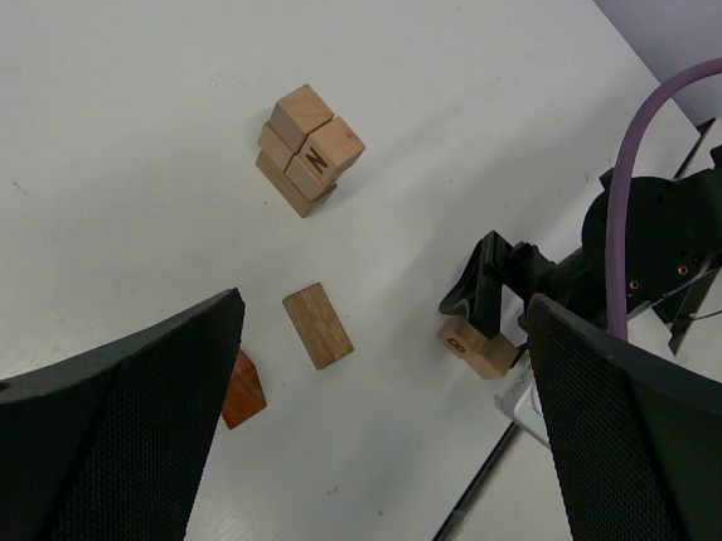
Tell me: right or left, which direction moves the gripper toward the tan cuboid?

left

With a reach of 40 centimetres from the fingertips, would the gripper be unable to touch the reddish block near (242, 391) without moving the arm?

Nope

